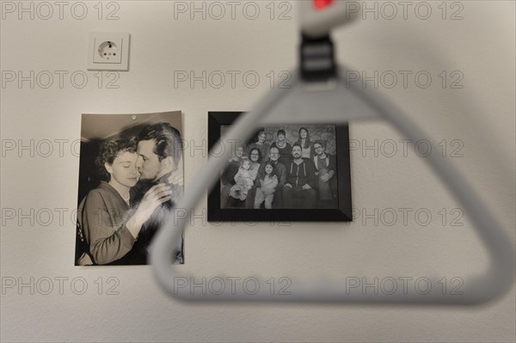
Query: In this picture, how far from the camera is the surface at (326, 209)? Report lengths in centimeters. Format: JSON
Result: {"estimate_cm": 148.0}
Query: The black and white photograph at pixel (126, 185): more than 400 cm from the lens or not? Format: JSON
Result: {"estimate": false}
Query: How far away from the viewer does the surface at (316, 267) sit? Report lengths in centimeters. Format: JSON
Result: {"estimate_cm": 147.8}
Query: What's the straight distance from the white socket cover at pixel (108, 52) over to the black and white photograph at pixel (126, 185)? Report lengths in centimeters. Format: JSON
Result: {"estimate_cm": 27.6}
